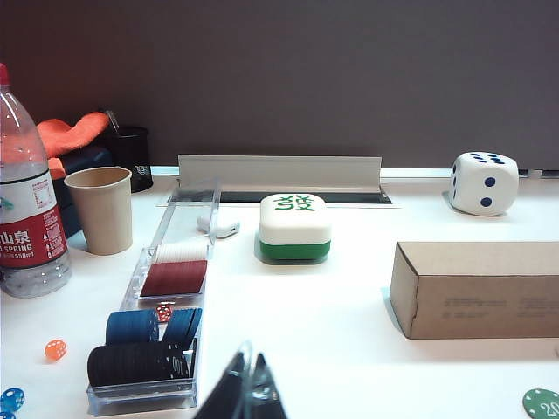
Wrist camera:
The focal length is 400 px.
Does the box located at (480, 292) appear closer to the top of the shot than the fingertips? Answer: Yes.
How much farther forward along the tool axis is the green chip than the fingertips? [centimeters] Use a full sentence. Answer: In the gripper's forward direction, the gap from the tips to the green chip measures 12.6 cm.
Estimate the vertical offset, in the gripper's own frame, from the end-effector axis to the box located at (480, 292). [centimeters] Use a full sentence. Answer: The gripper's vertical error to the box located at (480, 292), expressed in its own frame, is 15.1 cm down.
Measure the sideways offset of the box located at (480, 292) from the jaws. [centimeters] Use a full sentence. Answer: The lateral shift required before the jaws line up with the box is 17.5 cm right.
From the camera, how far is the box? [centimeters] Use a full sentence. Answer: The camera is separated from the box by 34.6 cm.
